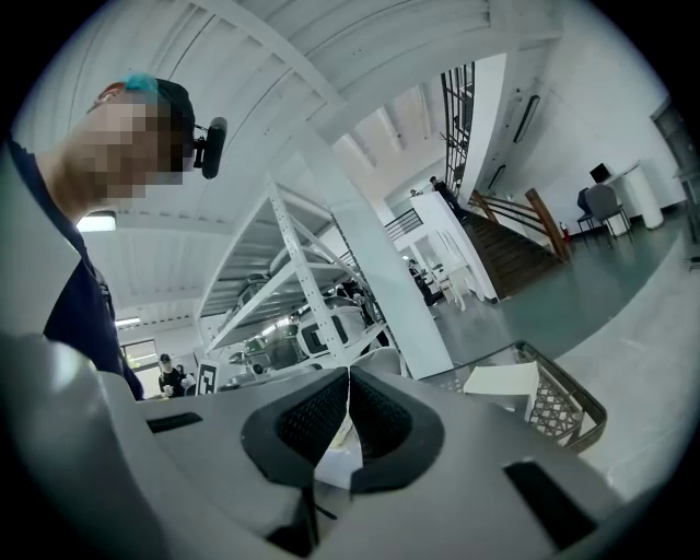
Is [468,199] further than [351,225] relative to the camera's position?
Yes

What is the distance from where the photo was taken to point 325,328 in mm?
555

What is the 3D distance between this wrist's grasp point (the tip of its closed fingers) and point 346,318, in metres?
0.653

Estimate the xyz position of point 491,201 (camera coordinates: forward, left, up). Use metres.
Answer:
(2.993, -3.374, 1.938)

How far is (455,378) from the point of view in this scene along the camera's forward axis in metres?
0.655

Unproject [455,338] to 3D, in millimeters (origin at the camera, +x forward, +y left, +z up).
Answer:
(1849, -1346, -717)

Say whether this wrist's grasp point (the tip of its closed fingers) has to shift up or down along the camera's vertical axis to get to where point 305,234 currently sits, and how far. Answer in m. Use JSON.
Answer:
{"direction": "up", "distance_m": 0.275}

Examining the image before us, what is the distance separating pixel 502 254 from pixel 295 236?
11.755 ft

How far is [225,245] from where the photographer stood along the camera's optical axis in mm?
2027

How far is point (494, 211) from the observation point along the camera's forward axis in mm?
3010

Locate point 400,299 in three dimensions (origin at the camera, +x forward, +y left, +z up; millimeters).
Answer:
(883, -277, -91)

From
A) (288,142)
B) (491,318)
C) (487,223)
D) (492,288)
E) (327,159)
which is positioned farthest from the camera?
(487,223)

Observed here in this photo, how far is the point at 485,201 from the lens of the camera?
326.4 cm

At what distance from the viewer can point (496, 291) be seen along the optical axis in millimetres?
2031

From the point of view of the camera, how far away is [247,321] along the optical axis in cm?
103.4

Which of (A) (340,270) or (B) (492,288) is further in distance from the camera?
(B) (492,288)

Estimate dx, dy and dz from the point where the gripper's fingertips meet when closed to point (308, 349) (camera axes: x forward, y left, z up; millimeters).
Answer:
(666, 199, -279)

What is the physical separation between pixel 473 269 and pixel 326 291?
252.0 centimetres

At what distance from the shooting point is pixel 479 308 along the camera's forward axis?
224.1 centimetres

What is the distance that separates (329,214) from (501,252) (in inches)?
131.08

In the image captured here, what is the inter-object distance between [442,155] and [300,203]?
7.067 m

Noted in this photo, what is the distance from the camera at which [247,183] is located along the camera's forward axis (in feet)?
4.634

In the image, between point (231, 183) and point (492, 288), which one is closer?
point (231, 183)

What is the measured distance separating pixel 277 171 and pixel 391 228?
527.1 cm

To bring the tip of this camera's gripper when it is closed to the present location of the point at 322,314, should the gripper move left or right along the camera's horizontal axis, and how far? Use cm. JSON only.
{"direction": "left", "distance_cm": 9.2}

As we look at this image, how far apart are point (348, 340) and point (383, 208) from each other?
6.274 m

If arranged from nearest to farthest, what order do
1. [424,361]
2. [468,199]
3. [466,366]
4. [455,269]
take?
[466,366]
[424,361]
[455,269]
[468,199]
